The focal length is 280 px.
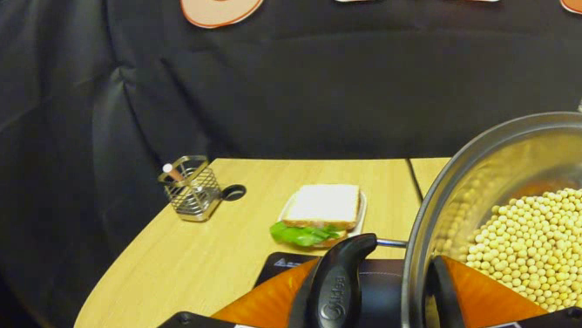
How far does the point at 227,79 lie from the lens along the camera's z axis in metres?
0.630

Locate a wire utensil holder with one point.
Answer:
(192, 187)

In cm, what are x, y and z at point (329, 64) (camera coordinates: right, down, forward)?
(7.0, -22.3, 51.3)

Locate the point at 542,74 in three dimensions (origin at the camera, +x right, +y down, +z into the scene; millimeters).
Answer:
(484, -193, 344)

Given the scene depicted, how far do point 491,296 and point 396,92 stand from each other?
49.8 centimetres

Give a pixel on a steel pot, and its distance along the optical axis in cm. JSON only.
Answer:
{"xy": [565, 153], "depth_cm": 13.9}

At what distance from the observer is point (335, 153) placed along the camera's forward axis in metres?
0.666

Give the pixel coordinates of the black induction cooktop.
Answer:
(386, 283)

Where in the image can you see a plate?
(361, 216)

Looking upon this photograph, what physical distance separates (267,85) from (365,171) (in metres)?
0.306

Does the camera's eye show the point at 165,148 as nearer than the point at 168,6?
No

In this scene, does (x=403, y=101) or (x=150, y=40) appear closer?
(x=403, y=101)

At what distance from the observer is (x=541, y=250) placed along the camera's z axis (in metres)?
0.128

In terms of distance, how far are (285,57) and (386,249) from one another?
1.487 ft

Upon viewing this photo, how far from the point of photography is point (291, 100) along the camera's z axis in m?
0.606

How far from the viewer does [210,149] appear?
83.2cm

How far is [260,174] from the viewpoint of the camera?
61.8 centimetres

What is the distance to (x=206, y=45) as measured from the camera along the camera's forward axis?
0.586 m

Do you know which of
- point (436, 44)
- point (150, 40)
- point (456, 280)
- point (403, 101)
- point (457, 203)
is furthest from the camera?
point (150, 40)

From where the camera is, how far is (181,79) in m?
0.685

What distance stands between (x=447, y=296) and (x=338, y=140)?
56.3 cm
